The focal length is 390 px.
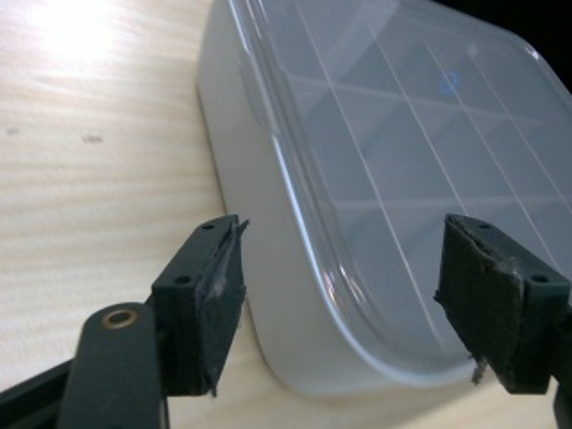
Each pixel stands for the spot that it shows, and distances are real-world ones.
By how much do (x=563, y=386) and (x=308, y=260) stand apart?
8.0 cm

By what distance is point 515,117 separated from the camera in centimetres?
28.6

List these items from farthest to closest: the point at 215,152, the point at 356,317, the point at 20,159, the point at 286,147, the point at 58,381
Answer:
1. the point at 215,152
2. the point at 20,159
3. the point at 286,147
4. the point at 356,317
5. the point at 58,381

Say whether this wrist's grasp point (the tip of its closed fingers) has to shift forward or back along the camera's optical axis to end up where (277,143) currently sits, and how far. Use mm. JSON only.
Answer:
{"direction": "forward", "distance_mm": 34}

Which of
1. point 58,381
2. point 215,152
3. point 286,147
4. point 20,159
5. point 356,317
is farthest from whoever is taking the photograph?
point 215,152

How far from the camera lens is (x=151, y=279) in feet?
0.603

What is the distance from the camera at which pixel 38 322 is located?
158 millimetres

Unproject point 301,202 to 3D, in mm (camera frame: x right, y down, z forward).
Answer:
(6, -4, 137)

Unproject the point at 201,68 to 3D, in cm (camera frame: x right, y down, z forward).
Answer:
(-5.1, -8.8, 23.8)

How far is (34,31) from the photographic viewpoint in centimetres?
22.4

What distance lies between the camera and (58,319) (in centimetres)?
16.1

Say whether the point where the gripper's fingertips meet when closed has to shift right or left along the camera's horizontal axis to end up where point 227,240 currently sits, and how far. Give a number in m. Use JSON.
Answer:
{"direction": "left", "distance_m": 0.031}

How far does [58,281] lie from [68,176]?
0.173 ft

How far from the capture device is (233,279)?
0.299 ft

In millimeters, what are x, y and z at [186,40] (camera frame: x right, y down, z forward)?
(-68, -121, 275)

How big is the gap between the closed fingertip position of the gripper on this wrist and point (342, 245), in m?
0.020

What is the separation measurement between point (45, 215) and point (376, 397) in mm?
183

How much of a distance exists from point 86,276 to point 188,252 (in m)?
0.113

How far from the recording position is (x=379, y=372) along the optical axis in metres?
0.120

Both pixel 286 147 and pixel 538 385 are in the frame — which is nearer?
pixel 538 385

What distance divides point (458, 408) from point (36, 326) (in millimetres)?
220

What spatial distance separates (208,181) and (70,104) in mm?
80

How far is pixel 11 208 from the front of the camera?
17.4 centimetres

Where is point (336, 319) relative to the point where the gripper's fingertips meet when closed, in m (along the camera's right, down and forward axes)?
(-0.002, 0.025, 0.007)

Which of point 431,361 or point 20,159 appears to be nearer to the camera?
point 431,361

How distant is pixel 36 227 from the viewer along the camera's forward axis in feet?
0.572

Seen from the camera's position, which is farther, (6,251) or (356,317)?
(6,251)
